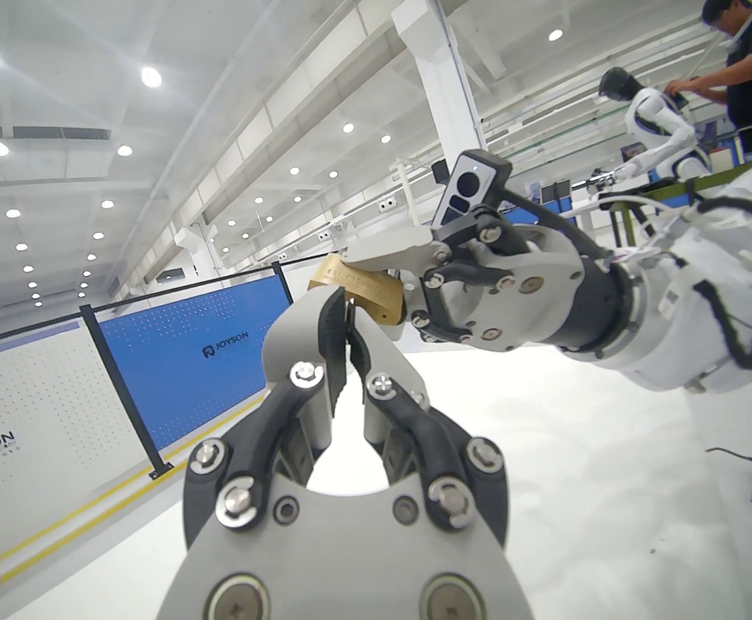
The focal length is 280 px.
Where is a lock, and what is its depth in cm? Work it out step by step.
Pixel: (358, 288)
Opposite edges: (318, 266), (402, 307)
Span in pixels = √((402 − 318)² + (307 − 266)²) = 93 px
Real span ≈ 5.2 cm
Depth = focal length × real span ÷ span in pixels = 280 × 5.2 ÷ 93 = 15.7 cm
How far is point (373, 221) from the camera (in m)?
7.913
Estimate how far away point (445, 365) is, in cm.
60.8
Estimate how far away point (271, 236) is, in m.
9.014
